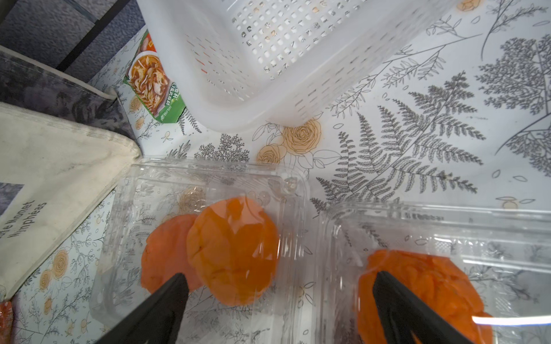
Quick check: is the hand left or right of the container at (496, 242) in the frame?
left
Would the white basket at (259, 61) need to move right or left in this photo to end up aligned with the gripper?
right
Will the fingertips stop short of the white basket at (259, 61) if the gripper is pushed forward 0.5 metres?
nope
